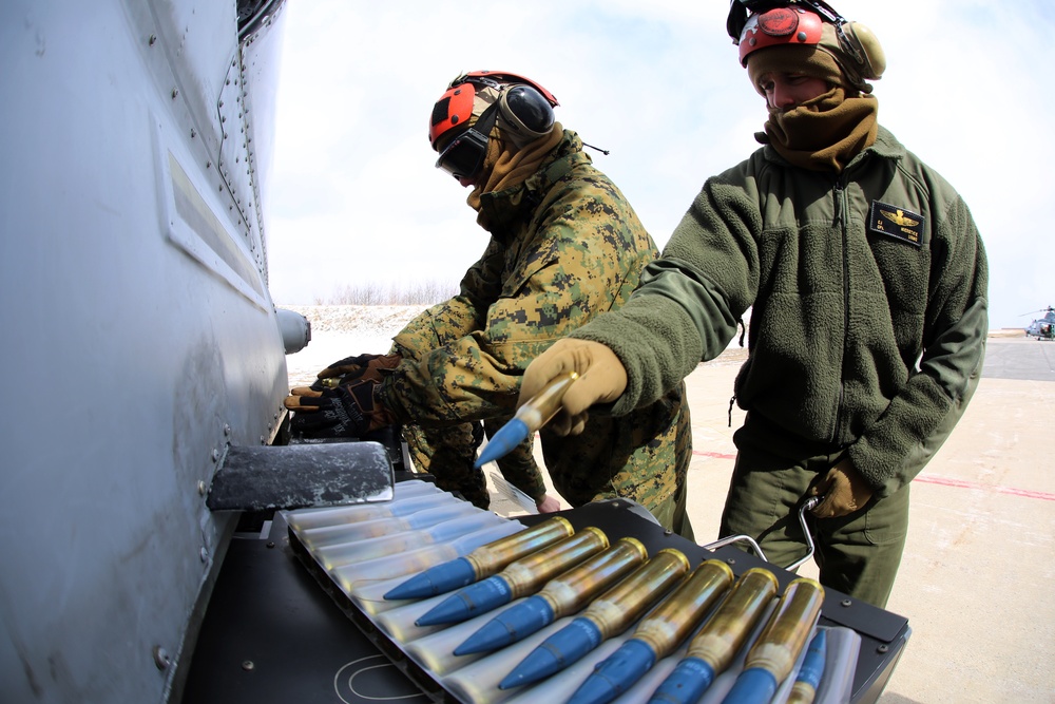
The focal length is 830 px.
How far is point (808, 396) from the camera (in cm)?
137.1
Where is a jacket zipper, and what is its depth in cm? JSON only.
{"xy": [845, 252], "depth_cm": 134.7}
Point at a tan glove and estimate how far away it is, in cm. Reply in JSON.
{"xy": [584, 388], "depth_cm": 91.4}
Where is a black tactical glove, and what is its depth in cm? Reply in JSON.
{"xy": [338, 411], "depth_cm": 161.5}
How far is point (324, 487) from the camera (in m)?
0.895
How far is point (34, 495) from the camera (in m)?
0.621
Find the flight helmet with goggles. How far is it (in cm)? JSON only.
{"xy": [487, 111], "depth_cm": 180.3}
